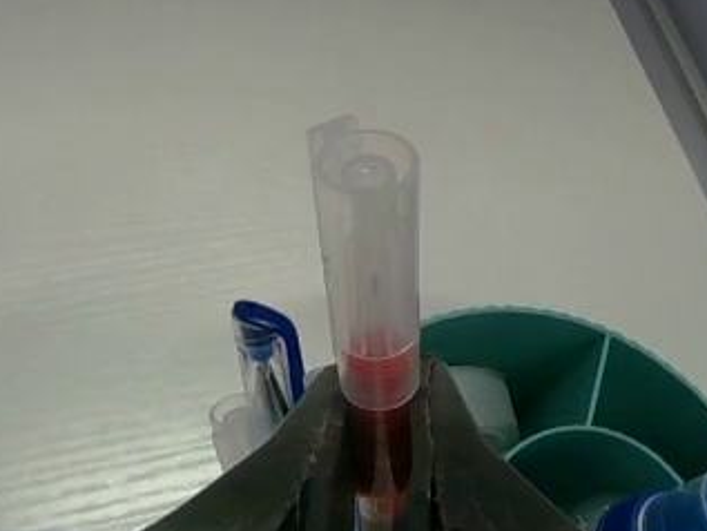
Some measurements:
what is distance between pixel (x=293, y=387) and pixel (x=248, y=99)
Answer in cm. Digits only. Answer: 22.8
Estimate the true distance between pixel (x=576, y=210) and pixel (x=126, y=221). Answer in cm. Digits only. Answer: 20.1
Pixel (x=248, y=99) is how far from the camera? Answer in cm. Digits only. Answer: 39.5
Is pixel (x=126, y=221) nearer the camera than pixel (x=614, y=474), or is it the reverse? Answer: pixel (x=614, y=474)
